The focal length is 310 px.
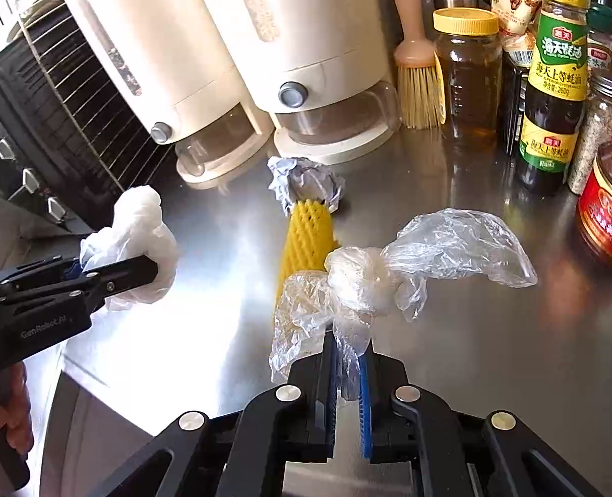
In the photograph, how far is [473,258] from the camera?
0.387 feet

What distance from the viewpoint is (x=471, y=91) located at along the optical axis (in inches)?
8.73

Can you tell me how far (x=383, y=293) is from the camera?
0.127 meters

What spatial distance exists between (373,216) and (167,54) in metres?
0.271

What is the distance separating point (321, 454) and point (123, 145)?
488 millimetres

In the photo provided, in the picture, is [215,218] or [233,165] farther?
[233,165]

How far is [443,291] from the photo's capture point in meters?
0.200

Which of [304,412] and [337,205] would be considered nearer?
[304,412]

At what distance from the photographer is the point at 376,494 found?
0.451 feet

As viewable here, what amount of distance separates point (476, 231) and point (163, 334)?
269mm

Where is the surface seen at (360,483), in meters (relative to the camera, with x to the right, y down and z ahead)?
(0.028, 0.141, 0.145)

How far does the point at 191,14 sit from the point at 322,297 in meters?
0.315

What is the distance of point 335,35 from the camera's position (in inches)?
8.35

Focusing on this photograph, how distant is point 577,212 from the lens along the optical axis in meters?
0.170

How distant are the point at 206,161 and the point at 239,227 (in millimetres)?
118

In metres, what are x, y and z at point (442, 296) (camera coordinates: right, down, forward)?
(0.094, 0.033, 0.198)

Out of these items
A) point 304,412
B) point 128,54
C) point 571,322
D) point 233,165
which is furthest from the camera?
point 233,165

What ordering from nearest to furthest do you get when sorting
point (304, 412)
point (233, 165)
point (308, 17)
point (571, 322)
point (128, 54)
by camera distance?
point (304, 412) → point (571, 322) → point (308, 17) → point (128, 54) → point (233, 165)

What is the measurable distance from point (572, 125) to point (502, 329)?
16.4 cm

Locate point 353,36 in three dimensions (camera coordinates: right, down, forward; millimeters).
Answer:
(35, -182, 218)

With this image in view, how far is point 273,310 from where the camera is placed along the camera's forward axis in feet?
0.785

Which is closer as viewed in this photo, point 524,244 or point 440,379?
point 440,379

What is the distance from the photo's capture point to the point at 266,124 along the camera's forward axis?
1.291 ft
